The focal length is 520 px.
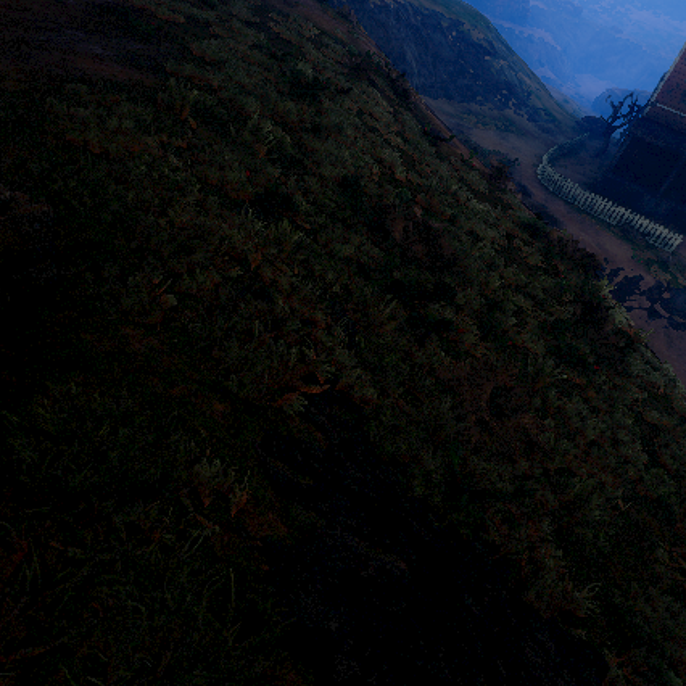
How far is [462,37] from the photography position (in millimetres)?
41508

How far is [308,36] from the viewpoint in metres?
14.2

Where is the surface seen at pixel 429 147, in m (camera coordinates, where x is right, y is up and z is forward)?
(1.98, 4.46, 11.59)

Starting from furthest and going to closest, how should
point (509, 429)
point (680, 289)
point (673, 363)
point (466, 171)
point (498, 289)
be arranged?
point (680, 289), point (673, 363), point (466, 171), point (498, 289), point (509, 429)

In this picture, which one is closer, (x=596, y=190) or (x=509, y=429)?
(x=509, y=429)

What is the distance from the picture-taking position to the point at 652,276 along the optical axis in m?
23.0

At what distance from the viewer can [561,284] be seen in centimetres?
900

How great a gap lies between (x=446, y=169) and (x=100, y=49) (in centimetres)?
721

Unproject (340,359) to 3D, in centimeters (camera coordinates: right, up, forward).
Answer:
(-1, -13, 408)

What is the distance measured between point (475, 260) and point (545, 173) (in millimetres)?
24019

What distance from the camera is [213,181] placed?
207 inches

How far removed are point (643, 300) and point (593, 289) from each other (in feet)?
50.5

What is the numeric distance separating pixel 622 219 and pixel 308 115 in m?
23.1

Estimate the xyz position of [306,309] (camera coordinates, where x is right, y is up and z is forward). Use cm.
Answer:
(-29, 28, 427)

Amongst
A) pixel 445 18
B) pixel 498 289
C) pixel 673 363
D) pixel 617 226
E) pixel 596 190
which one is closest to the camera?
pixel 498 289

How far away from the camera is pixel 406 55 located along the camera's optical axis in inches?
1415

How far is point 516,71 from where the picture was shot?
45.5 m

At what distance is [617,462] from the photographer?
6.11m

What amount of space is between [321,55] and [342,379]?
1166 centimetres

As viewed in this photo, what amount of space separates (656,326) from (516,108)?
2690cm

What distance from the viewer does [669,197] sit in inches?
1133

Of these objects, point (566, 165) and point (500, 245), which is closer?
point (500, 245)

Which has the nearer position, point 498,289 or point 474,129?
point 498,289
